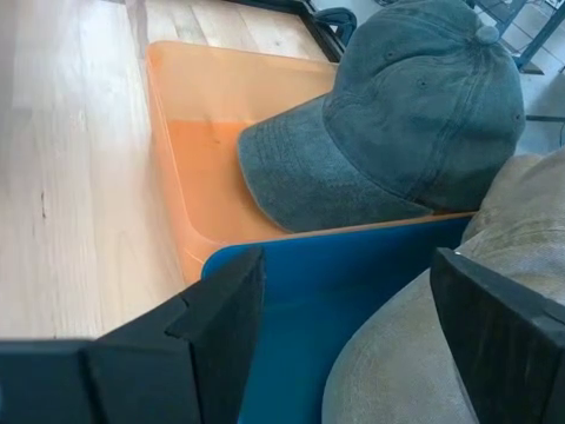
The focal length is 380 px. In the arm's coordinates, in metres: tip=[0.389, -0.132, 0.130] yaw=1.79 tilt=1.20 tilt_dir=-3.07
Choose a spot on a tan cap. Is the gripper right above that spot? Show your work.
Tan cap: at (550, 236)
Spot straight below the gripper: below the image
Offset right in the image ≈ 0.103 m
Offset up in the image ≈ 0.050 m
Image right, in the arm's axes = (cos(yaw), sin(yaw)) = (cos(1.79), sin(1.79)) = (-0.217, 0.976)
Image up, in the arm's axes = (-sin(yaw), cos(yaw)) = (-0.976, -0.217)
Move = offset right * image right + offset up * image up = 0.103 * (-0.217, 0.976) + 0.050 * (-0.976, -0.217) = (-0.071, 0.090) m
New position = tip + move = (0.389, -0.132) + (-0.071, 0.090) = (0.318, -0.042) m
Length of the move = sqrt((-0.071)^2 + 0.090^2) = 0.115 m
Lined up (within 0.02 m)? 0.115 >= 0.02, so no
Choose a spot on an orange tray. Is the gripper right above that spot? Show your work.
Orange tray: at (203, 140)
Spot straight below the gripper: below the image
Offset right in the image ≈ -0.068 m
Offset up in the image ≈ 0.214 m
Image right, in the arm's axes = (cos(yaw), sin(yaw)) = (cos(1.79), sin(1.79)) = (-0.217, 0.976)
Image up, in the arm's axes = (-sin(yaw), cos(yaw)) = (-0.976, -0.217)
Move = offset right * image right + offset up * image up = -0.068 * (-0.217, 0.976) + 0.214 * (-0.976, -0.217) = (-0.194, -0.113) m
New position = tip + move = (0.389, -0.132) + (-0.194, -0.113) = (0.195, -0.245) m
Length of the move = sqrt((-0.194)^2 + (-0.113)^2) = 0.225 m
Lined up (within 0.02 m)? 0.225 >= 0.02, so no
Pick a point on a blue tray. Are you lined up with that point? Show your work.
Blue tray: at (314, 271)
Spot straight below the gripper: below the image
Offset right in the image ≈ 0.027 m
Offset up in the image ≈ 0.084 m
Image right, in the arm's axes = (cos(yaw), sin(yaw)) = (cos(1.79), sin(1.79)) = (-0.217, 0.976)
Image up, in the arm's axes = (-sin(yaw), cos(yaw)) = (-0.976, -0.217)
Move = offset right * image right + offset up * image up = 0.027 * (-0.217, 0.976) + 0.084 * (-0.976, -0.217) = (-0.088, 0.008) m
New position = tip + move = (0.389, -0.132) + (-0.088, 0.008) = (0.301, -0.124) m
Length of the move = sqrt((-0.088)^2 + 0.008^2) = 0.088 m
Lined up (within 0.02 m)? 0.088 >= 0.02, so no
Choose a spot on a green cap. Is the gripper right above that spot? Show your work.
Green cap: at (410, 118)
Spot straight below the gripper: below the image
Offset right in the image ≈ 0.063 m
Offset up in the image ≈ 0.157 m
Image right, in the arm's axes = (cos(yaw), sin(yaw)) = (cos(1.79), sin(1.79)) = (-0.217, 0.976)
Image up, in the arm's axes = (-sin(yaw), cos(yaw)) = (-0.976, -0.217)
Move = offset right * image right + offset up * image up = 0.063 * (-0.217, 0.976) + 0.157 * (-0.976, -0.217) = (-0.167, 0.027) m
New position = tip + move = (0.389, -0.132) + (-0.167, 0.027) = (0.222, -0.105) m
Length of the move = sqrt((-0.167)^2 + 0.027^2) = 0.169 m
Lined up (within 0.02 m)? 0.169 >= 0.02, so no
